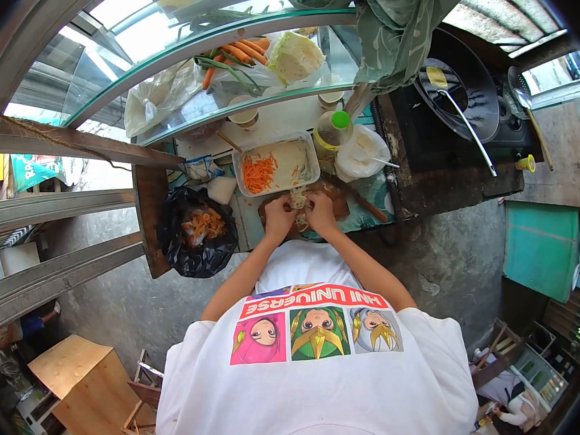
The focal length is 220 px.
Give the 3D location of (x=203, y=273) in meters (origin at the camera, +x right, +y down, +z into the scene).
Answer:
(-0.214, 0.138, 0.511)

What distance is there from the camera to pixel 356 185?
58.7 cm

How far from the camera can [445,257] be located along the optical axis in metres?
1.331

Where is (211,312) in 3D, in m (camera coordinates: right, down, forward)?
(-0.142, 0.170, 0.357)

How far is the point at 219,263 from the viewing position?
0.532 metres

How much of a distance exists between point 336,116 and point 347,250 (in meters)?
0.257

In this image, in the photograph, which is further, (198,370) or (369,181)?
(369,181)

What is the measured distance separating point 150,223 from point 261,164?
1.083 feet

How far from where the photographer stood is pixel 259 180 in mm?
571

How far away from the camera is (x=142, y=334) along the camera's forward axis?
1492 millimetres

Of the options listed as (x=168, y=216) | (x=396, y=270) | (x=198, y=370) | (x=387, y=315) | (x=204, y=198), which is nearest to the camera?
(x=198, y=370)

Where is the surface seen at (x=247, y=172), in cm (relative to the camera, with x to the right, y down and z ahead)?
(-10.9, -11.9, 56.6)

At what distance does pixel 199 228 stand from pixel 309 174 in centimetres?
33.3

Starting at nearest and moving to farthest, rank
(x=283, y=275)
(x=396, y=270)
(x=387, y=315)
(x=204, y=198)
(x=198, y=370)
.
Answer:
(x=198, y=370)
(x=387, y=315)
(x=283, y=275)
(x=204, y=198)
(x=396, y=270)

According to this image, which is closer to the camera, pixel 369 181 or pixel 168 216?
pixel 168 216

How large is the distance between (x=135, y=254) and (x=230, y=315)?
0.322 meters

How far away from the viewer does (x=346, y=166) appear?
1.650 feet

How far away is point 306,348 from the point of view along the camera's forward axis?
0.714 feet

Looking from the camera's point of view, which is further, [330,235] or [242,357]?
[330,235]

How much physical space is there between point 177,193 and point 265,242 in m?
0.255

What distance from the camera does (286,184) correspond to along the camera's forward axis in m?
0.581

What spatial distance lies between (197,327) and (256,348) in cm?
14.5

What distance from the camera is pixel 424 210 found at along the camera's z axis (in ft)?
1.916
